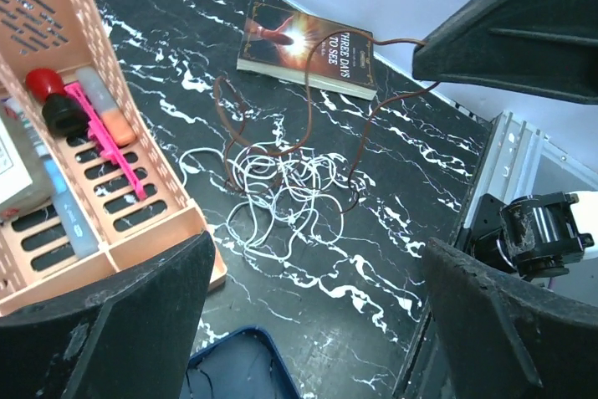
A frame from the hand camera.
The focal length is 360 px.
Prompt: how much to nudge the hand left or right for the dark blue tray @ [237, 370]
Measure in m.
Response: Probably 0.082 meters left.

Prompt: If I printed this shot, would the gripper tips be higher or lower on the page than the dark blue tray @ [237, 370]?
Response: The gripper tips are higher in the shot.

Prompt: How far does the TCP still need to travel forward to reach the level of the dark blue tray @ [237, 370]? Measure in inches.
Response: Approximately 0.8 inches.

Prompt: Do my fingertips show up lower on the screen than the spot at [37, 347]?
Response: No.

